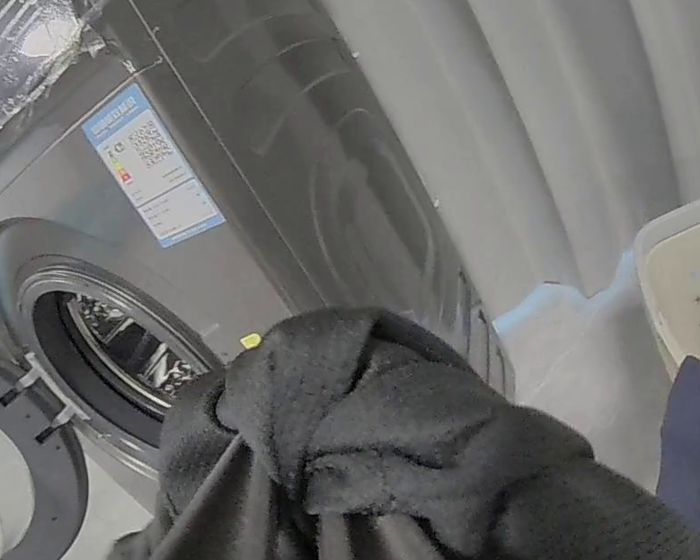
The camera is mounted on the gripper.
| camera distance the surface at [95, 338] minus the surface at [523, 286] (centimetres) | -34 |
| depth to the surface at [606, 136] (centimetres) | 78 |
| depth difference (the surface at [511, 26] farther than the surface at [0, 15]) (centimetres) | 41 |
